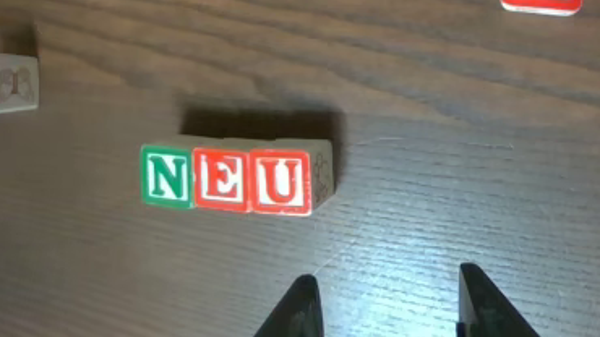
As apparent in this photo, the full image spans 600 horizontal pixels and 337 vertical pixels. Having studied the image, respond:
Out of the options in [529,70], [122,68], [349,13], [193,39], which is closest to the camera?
[529,70]

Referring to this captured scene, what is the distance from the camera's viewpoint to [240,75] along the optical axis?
27.6 centimetres

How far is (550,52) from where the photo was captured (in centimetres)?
21.3

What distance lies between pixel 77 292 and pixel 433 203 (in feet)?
0.767

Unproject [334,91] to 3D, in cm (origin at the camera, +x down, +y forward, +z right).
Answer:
(-3.8, 25.7, 1.8)

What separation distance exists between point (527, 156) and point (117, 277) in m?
0.248

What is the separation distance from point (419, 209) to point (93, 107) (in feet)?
0.641

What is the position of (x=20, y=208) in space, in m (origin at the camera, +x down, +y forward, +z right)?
(0.023, 0.358, -0.172)

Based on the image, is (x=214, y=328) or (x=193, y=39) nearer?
(x=193, y=39)

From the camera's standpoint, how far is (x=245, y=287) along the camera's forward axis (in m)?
0.304

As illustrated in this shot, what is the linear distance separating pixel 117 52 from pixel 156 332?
16.6 centimetres

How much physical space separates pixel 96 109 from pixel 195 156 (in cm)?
9.1

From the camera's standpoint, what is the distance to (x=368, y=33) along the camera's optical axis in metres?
0.244

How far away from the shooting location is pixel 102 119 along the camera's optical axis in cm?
31.8

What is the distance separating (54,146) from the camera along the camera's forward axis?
0.337 m

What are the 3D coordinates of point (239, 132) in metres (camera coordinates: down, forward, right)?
(-0.020, 0.284, -0.031)

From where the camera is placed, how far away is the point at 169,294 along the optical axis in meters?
0.326

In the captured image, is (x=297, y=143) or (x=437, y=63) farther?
(x=297, y=143)

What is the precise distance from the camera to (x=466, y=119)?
23.4cm

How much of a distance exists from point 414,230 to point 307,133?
2.84 inches

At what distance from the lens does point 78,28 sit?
311mm

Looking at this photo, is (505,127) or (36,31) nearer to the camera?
(505,127)

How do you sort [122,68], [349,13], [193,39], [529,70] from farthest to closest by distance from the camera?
[122,68] → [193,39] → [349,13] → [529,70]
